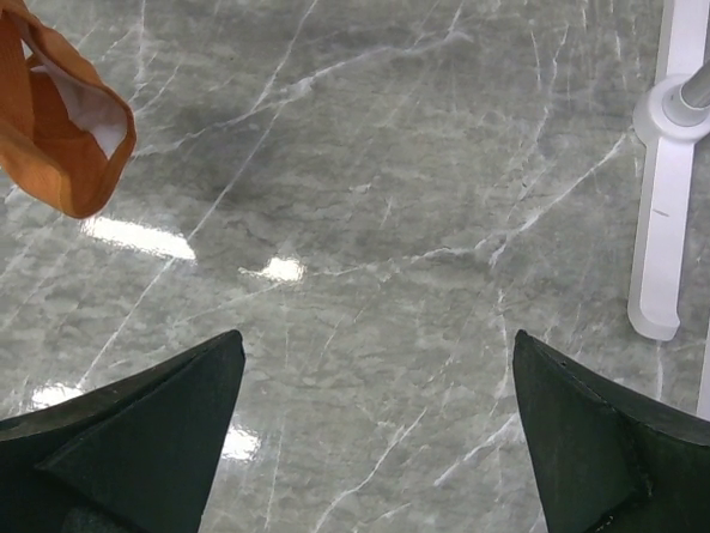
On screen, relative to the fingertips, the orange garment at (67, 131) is higher.
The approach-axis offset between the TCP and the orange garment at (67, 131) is 17 cm.
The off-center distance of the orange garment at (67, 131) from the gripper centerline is 20 cm left.
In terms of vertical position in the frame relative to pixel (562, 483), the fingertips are further up.
